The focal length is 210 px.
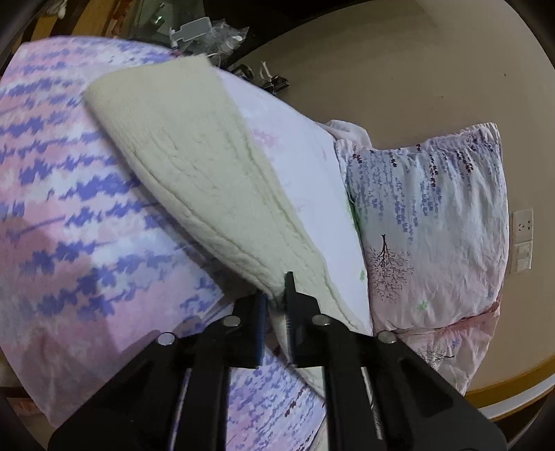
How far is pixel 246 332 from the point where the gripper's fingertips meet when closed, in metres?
0.057

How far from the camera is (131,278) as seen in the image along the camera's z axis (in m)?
0.074

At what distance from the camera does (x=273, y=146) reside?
186mm

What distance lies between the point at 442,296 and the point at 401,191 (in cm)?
21.8

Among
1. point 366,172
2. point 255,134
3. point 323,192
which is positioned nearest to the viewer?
point 255,134

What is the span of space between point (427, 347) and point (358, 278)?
0.962 feet

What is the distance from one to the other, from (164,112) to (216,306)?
0.349ft

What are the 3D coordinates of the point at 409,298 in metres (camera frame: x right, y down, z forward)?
(0.245, 0.133, 0.323)

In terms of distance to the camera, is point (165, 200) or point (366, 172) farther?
point (366, 172)

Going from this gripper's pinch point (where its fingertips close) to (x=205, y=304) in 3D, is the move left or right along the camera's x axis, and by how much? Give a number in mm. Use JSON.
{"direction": "left", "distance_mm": 37}

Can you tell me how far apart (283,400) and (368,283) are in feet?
0.933

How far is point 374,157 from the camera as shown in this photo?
330 mm

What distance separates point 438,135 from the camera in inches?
11.99

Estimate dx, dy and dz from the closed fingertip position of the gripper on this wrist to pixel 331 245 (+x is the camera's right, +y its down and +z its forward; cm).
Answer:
(6.8, -1.1, 12.5)

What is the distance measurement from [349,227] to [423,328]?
295mm

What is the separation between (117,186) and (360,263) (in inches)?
13.93

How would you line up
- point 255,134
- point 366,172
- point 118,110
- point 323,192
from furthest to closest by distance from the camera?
point 366,172 → point 323,192 → point 255,134 → point 118,110

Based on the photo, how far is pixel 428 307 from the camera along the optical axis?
0.315 m

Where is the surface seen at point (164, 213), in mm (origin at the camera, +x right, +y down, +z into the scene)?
(-54, -6, 94)

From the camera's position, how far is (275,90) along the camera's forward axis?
17.39 inches

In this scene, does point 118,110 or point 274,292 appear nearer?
point 118,110

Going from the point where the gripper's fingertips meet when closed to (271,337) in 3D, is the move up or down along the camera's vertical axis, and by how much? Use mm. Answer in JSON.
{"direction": "down", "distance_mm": 46}

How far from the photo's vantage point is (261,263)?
10.9cm

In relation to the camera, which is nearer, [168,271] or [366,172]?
[168,271]

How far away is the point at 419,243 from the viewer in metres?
0.300

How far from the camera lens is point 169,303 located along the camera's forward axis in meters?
0.087

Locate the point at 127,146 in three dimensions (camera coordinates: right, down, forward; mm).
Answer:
(-64, -35, 71)
